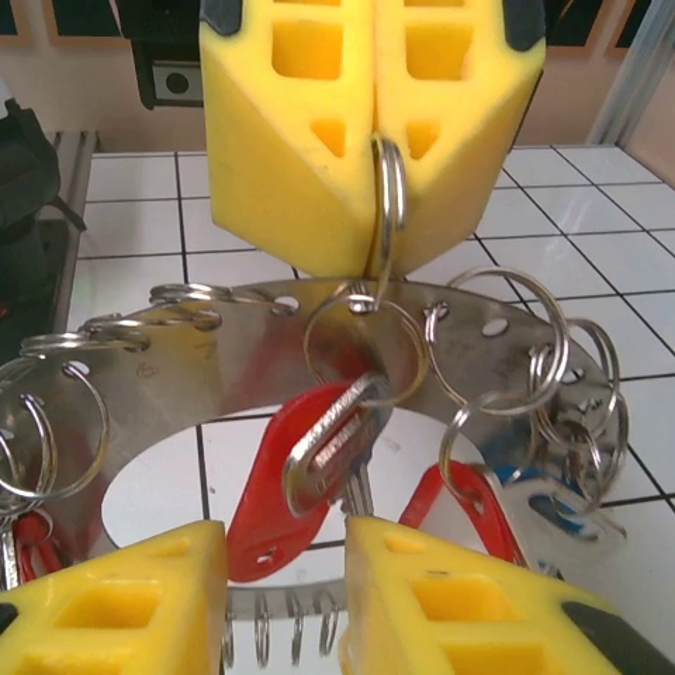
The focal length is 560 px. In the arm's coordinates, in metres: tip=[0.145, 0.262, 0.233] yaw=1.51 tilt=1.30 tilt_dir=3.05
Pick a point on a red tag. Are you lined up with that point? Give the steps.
Red tag: pixel (267, 537)
Spot straight below the gripper: (287, 548)
Gap right in the picture ≈ -0.002 m
Gap up in the picture ≈ 0.005 m
Picture right, in the arm's axes = (cos(yaw), sin(yaw)) = (cos(1.51), sin(1.51)) = (0.061, 0.998)
Picture up, in the arm's axes = (-sin(yaw), cos(yaw)) = (-0.998, 0.061)
Move = gap right × picture right + gap up × picture up = -0.002 × (0.061, 0.998) + 0.005 × (-0.998, 0.061) = (-0.005, -0.002) m
Goal = tip + move = (0.145, 0.262) + (-0.005, -0.002) = (0.140, 0.260) m
Distance to move = √((-0.005)² + (-0.002)²) = 0.005 m
Lined up (within 0.02 m)? 0.005 < 0.02, so yes
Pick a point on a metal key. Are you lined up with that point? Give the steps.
Metal key: pixel (326, 463)
Spot straight below the gripper: (287, 548)
Gap right in the picture ≈ 0.006 m
Gap up in the picture ≈ 0.008 m
Picture right, in the arm's axes = (cos(yaw), sin(yaw)) = (cos(1.51), sin(1.51)) = (0.061, 0.998)
Picture up, in the arm's axes = (-sin(yaw), cos(yaw)) = (-0.998, 0.061)
Move = gap right × picture right + gap up × picture up = 0.006 × (0.061, 0.998) + 0.008 × (-0.998, 0.061) = (-0.008, 0.006) m
Goal = tip + move = (0.145, 0.262) + (-0.008, 0.006) = (0.137, 0.268) m
Distance to move = √((-0.008)² + 0.006²) = 0.010 m
Lined up (within 0.02 m)? 0.010 < 0.02, so yes
